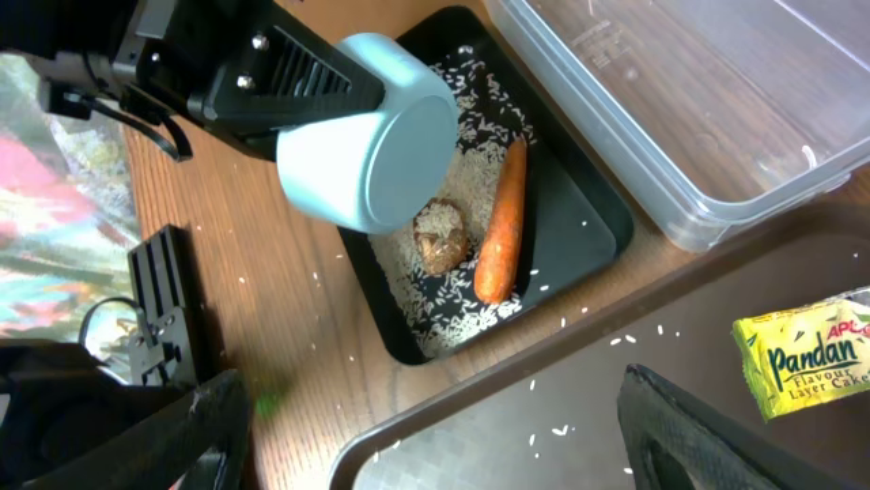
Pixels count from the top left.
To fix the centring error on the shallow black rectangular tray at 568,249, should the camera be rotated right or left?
Right.
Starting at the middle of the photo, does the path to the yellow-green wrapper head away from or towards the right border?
Towards.
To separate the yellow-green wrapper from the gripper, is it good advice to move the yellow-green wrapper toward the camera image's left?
No.
